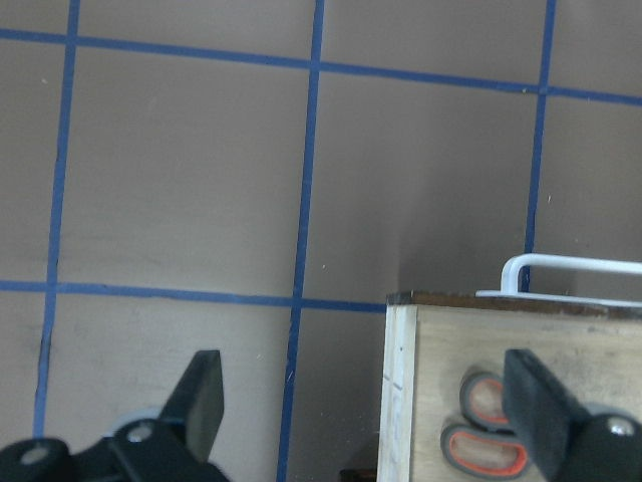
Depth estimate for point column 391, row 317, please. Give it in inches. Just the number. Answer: 14.6
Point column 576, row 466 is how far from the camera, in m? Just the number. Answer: 0.078
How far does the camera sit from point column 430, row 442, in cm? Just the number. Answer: 36.4
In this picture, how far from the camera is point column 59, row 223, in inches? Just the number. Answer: 17.9
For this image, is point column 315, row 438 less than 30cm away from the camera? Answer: No.
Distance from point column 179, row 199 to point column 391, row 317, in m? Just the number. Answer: 0.241
